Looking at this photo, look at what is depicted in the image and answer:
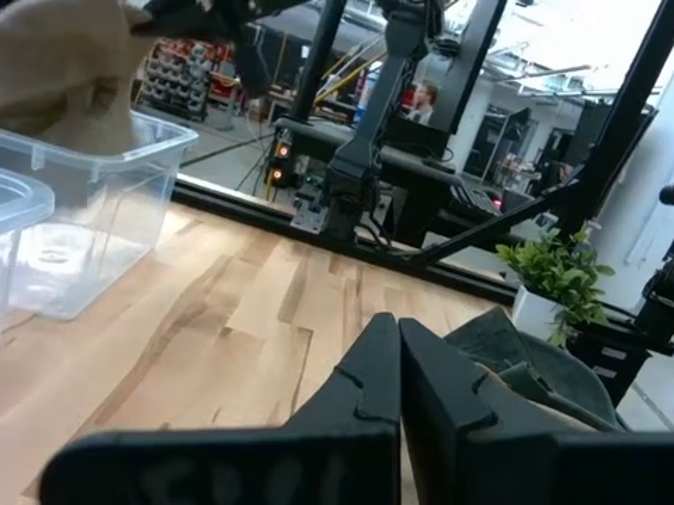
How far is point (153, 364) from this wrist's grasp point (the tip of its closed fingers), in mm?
261

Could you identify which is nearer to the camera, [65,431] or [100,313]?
[65,431]

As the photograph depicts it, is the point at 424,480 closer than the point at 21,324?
Yes

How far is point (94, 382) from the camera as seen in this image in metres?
0.294

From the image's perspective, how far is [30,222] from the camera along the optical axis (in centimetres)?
23.0

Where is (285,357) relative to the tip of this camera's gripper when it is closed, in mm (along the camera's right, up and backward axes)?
(-56, -63, -256)

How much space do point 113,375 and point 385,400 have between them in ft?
0.945

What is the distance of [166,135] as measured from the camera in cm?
50.6

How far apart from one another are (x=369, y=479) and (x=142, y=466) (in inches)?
0.72

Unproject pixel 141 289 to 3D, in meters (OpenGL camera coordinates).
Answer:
(-0.163, -0.031, -0.387)

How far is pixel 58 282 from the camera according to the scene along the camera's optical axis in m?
0.368

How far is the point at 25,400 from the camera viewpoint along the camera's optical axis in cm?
26.9

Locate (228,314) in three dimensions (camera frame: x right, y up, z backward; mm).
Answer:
(-92, -53, -391)

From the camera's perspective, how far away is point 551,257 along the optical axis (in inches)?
23.62

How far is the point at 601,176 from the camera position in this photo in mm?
643

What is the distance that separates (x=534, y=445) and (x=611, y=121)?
2.368 ft

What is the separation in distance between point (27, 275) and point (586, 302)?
60.3 centimetres

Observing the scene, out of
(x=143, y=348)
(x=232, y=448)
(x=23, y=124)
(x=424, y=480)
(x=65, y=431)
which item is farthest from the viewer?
(x=23, y=124)

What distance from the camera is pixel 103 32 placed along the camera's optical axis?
400 mm

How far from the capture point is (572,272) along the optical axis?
0.578 metres

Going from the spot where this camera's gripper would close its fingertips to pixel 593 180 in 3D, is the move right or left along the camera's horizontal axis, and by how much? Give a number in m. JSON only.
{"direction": "right", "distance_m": 0.359}

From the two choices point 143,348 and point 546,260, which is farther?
point 546,260

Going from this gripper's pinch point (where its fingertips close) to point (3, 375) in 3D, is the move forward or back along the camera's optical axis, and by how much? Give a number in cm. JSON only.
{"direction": "forward", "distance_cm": 17.2}

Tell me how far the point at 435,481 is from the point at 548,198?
68.1 centimetres

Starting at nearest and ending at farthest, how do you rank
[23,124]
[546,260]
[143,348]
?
[143,348], [23,124], [546,260]

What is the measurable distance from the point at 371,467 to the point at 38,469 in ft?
0.889

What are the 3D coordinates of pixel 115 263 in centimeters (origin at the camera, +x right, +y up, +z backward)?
(-19.5, -0.9, -41.1)
